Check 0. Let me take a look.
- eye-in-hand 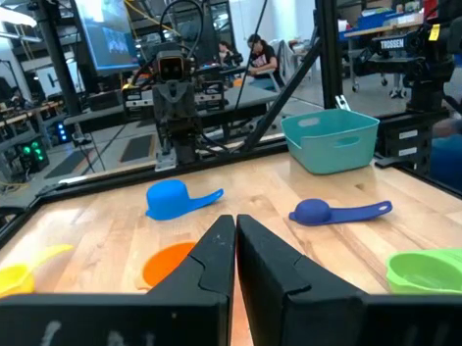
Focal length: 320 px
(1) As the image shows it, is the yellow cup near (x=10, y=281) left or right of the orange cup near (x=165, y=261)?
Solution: left
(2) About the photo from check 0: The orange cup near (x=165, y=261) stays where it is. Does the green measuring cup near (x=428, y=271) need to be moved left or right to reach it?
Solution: left
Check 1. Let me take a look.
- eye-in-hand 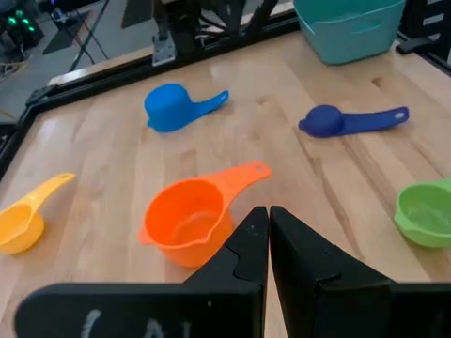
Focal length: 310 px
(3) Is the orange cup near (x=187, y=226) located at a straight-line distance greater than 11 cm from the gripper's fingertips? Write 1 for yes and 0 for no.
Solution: 1
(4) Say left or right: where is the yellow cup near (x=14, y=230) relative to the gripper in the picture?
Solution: left
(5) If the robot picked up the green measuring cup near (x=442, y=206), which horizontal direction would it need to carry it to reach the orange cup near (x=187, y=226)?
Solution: left
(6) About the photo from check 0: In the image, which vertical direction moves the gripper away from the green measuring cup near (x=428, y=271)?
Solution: up
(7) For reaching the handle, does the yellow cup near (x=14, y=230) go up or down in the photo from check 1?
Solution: up
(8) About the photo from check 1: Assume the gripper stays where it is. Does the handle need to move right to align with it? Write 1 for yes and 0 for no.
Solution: 1
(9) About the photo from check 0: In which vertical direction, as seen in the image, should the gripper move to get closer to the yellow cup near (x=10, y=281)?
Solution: down
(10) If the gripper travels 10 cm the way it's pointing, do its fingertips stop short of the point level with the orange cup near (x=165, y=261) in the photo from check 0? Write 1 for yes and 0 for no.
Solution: 1
